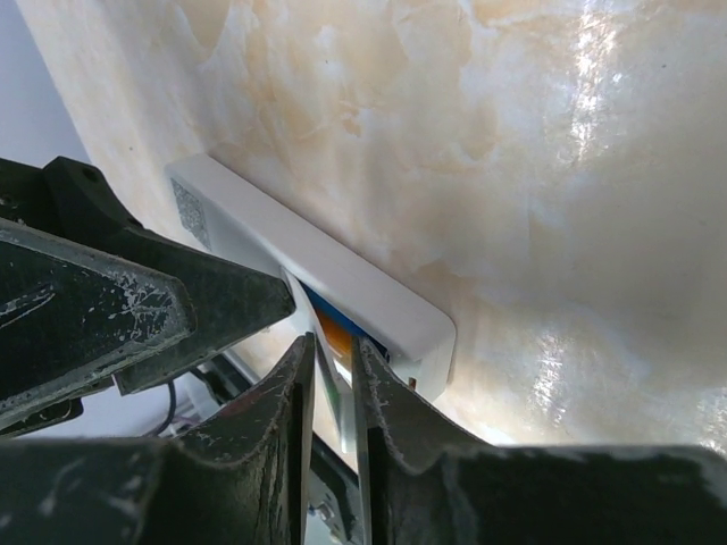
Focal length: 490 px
Estimate depth: the spot at column 519, row 198. Answer in a sentence.
Answer:
From the lens, the spot at column 519, row 198 is about 10.3 cm away.
From the camera's point of view, is the spot at column 684, row 333 or the spot at column 156, row 246 farther away? Answer in a sentence.
Answer:
Measured from the camera, the farther of the spot at column 156, row 246 and the spot at column 684, row 333 is the spot at column 156, row 246.
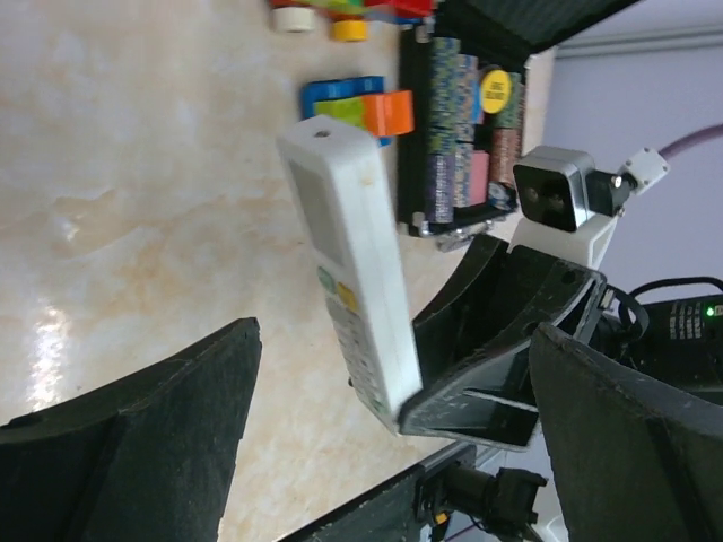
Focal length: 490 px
Estimate depth: the spot at column 637, row 132. Answer in a sentence.
Answer:
From the lens, the spot at column 637, row 132 is about 86.2 cm away.
From the camera's point of view, is the spot at column 6, row 404 or the spot at column 218, row 80 farther away? Answer in a sentence.
Answer:
Measured from the camera, the farther of the spot at column 218, row 80 and the spot at column 6, row 404 is the spot at column 218, row 80.
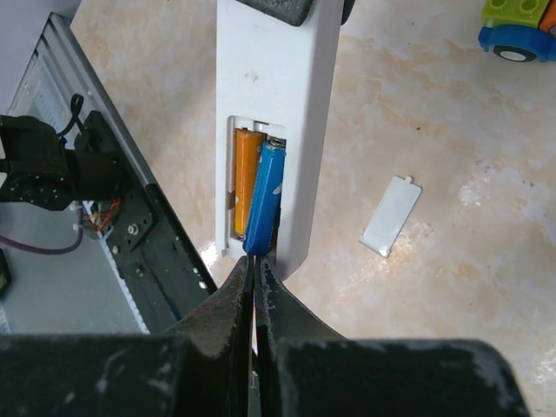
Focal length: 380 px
Estimate depth: the spot at column 339, row 313. Answer in a sentence.
Answer:
From the lens, the spot at column 339, row 313 is about 32.6 cm away.
From the camera's point of view, is the spot at column 516, row 101 or the spot at column 23, row 370 farther away? Answer in a sentence.
Answer:
Measured from the camera, the farther of the spot at column 23, row 370 and the spot at column 516, row 101 is the spot at column 516, row 101.
